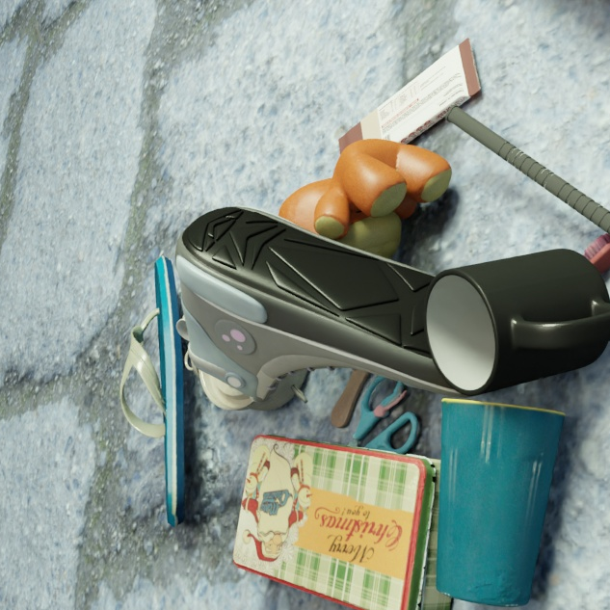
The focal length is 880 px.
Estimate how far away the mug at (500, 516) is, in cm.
56.0
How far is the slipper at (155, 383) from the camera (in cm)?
89.4
